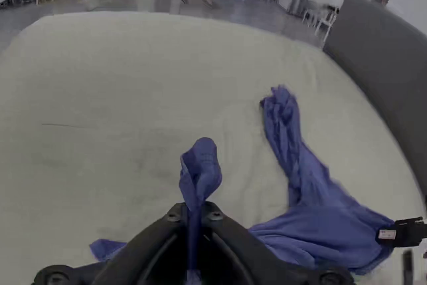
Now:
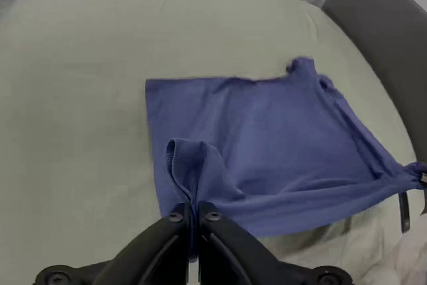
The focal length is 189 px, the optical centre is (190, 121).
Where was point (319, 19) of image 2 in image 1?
[319, 60]
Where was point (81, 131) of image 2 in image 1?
[47, 202]
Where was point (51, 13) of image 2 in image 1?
[42, 59]
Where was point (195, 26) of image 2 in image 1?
[182, 83]
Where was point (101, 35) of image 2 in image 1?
[82, 92]
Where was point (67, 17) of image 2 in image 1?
[54, 65]
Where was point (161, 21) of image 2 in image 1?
[146, 77]
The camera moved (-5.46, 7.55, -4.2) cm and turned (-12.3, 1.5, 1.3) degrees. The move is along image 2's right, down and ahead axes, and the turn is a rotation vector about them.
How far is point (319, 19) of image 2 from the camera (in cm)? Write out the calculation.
Same point in image 1: (319, 60)
Lens distortion: too large to triangulate
Depth by eye ≈ 86.3 cm
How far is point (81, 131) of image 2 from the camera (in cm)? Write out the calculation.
Same point in image 1: (47, 202)
Lens distortion: too large to triangulate
Depth by eye ≈ 31.4 cm
